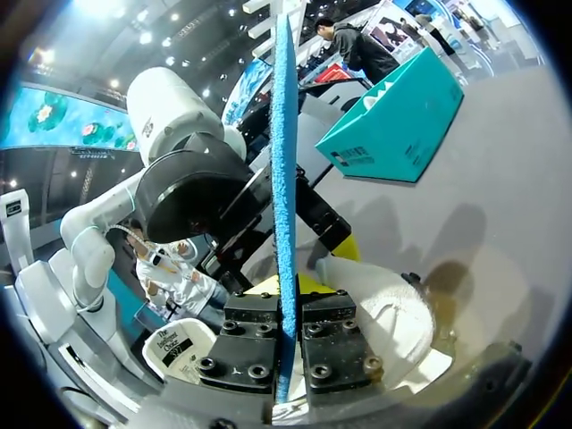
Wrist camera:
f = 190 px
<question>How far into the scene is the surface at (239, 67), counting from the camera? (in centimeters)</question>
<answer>Looks like 493.6 centimeters.</answer>
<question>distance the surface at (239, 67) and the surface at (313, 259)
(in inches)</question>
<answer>approx 267.6 inches</answer>
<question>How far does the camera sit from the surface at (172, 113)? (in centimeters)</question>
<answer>Depth: 14.1 centimeters.</answer>
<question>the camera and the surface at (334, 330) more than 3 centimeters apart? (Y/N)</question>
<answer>Y</answer>
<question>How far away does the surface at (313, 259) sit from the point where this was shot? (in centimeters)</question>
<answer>I'd say 38.7 centimeters.</answer>
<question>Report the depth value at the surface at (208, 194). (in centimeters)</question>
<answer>Looks like 11.6 centimeters.</answer>
